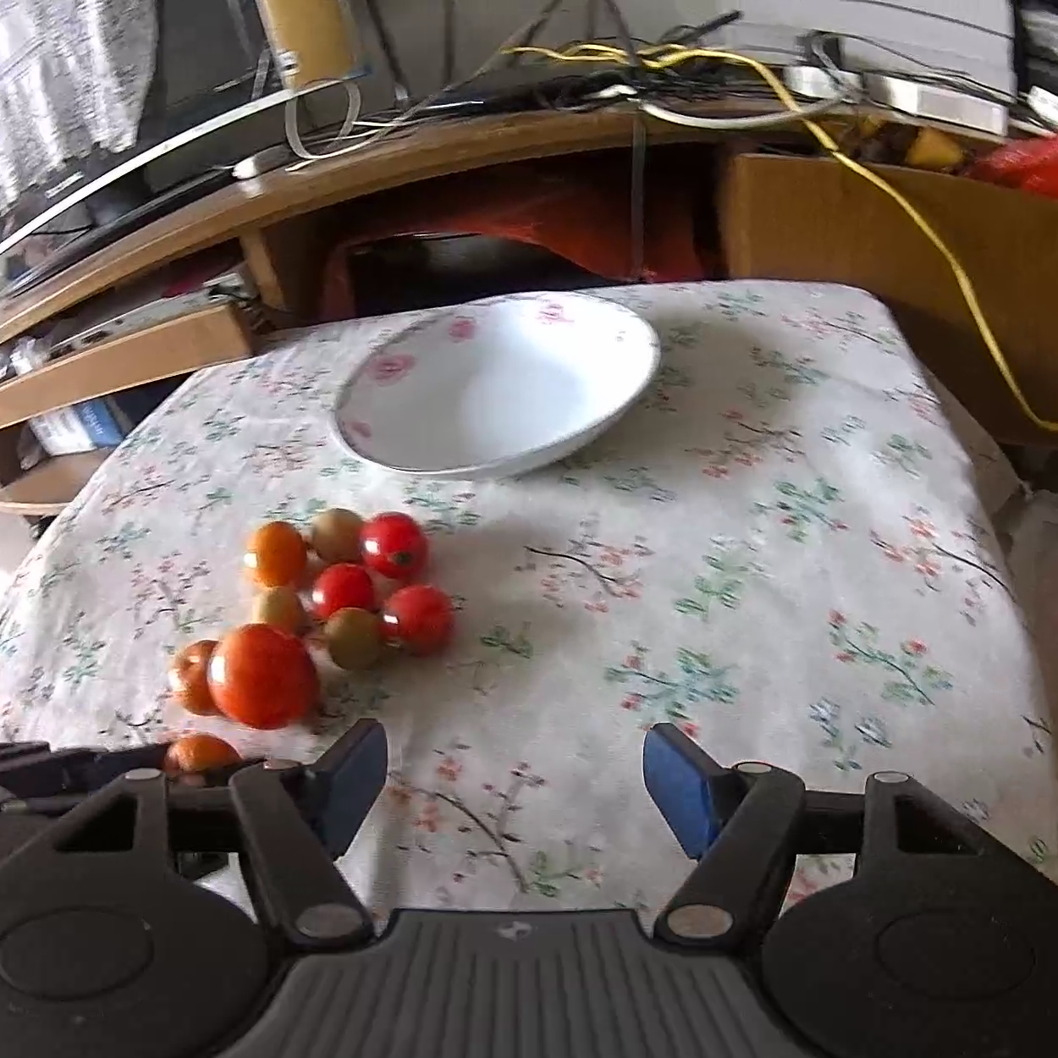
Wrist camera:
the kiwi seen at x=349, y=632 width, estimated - 2.3 centimetres
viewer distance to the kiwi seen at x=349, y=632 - 24.5 centimetres
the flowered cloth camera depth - 24.4 centimetres
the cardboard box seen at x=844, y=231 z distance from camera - 35.4 centimetres
